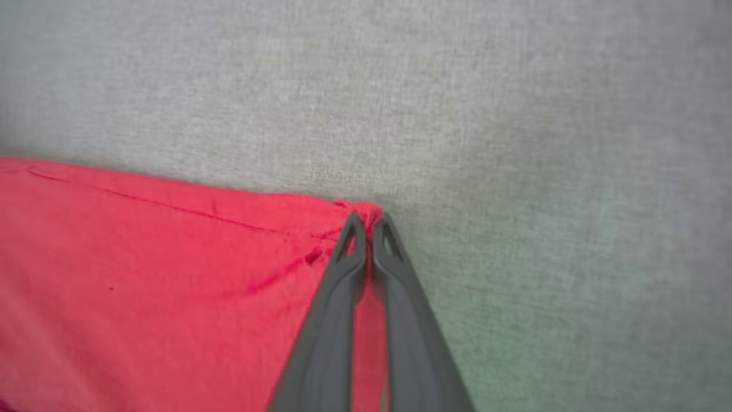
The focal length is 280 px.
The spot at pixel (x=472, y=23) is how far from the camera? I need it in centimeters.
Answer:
11.0 centimeters
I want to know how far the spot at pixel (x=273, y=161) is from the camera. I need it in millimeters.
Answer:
123 millimeters
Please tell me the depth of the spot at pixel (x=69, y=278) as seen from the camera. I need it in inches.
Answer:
5.6 inches
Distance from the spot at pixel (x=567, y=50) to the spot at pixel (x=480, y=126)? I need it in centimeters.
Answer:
4.3 centimeters
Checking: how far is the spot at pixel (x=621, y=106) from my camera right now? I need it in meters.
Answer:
0.097 meters
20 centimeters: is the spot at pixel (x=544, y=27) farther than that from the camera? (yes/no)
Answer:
No
